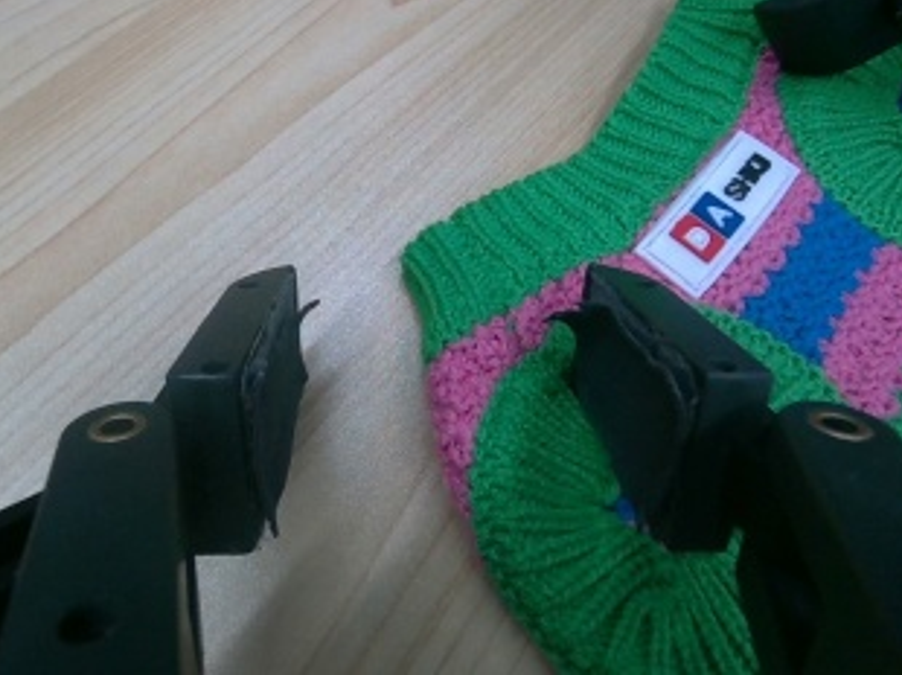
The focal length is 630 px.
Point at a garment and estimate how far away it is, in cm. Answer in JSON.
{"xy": [859, 295], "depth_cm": 11.3}
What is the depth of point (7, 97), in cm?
13.4
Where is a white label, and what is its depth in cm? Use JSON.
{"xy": [705, 228], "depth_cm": 11.6}
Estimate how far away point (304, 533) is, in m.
0.10
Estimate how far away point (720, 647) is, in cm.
7.9
